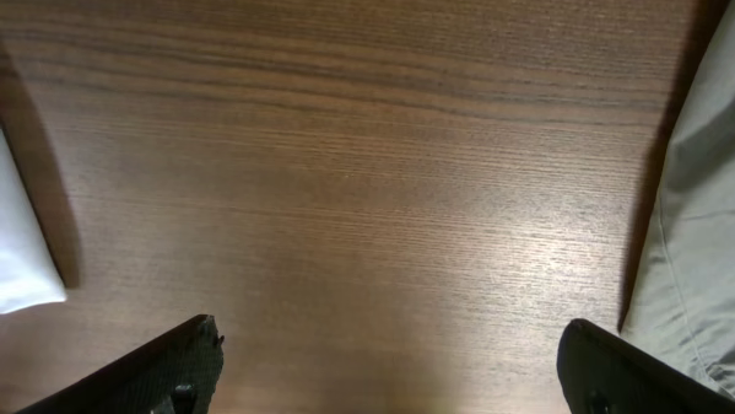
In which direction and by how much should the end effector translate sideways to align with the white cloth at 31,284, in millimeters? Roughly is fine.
Left: 255 millimetres.

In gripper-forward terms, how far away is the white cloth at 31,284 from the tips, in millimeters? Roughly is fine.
Approx. 154 millimetres.

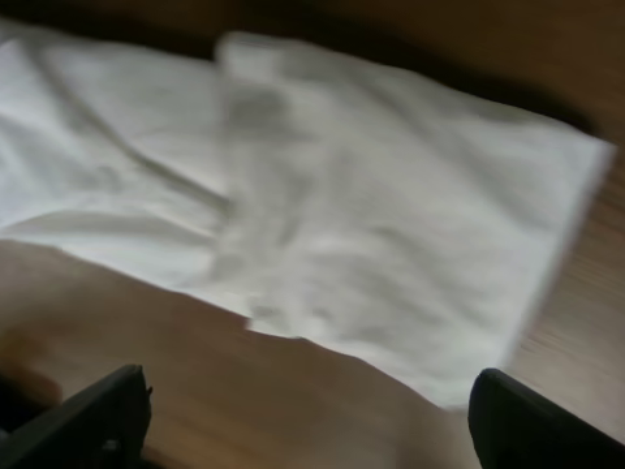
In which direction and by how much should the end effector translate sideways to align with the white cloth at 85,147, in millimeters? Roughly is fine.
Left: 148 millimetres.

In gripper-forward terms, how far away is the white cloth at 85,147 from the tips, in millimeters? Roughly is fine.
Approx. 202 millimetres.

